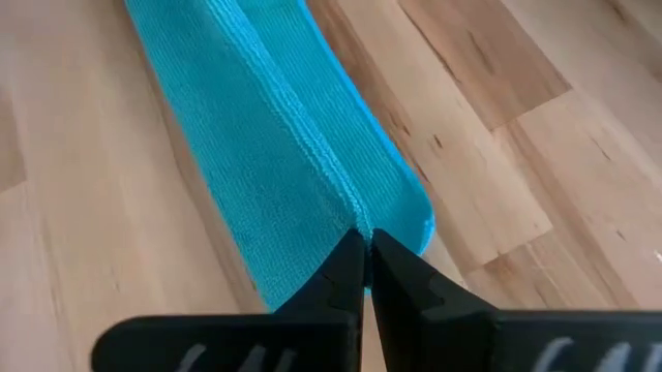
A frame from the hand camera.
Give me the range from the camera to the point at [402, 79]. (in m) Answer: roughly 0.164 meters
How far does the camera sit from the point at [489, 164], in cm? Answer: roughly 14.8 centimeters
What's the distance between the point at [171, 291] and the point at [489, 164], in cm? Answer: roughly 15.6 centimeters
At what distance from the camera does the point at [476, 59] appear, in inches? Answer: roughly 6.3 inches
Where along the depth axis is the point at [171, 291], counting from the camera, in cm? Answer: roughly 15.5 centimeters
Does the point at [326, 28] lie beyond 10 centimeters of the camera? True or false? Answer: true
